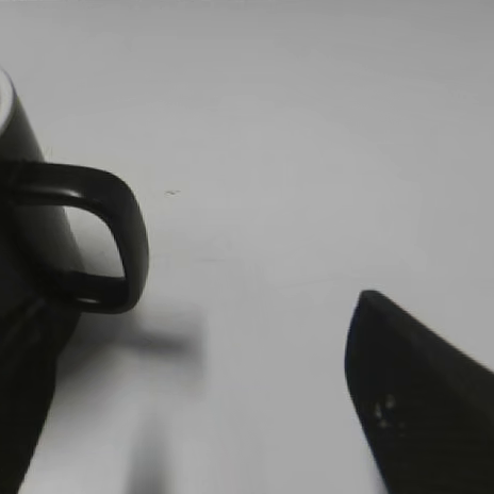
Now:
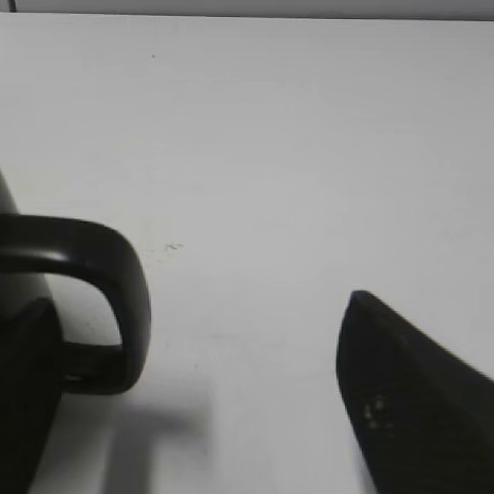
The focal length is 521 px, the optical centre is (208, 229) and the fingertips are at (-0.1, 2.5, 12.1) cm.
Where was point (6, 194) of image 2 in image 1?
[36, 146]
